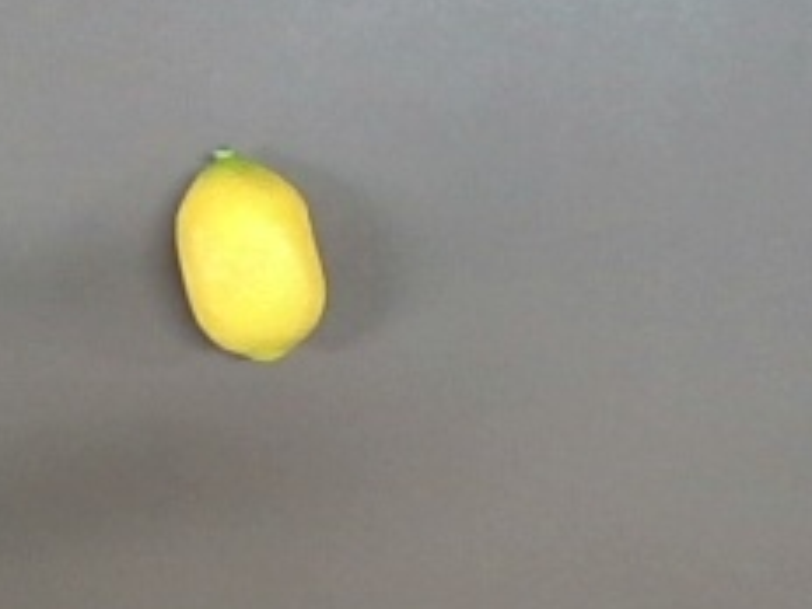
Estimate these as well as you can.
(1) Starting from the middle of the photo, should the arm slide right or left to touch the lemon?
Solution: Left.
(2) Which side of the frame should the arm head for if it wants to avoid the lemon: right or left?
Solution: Right.
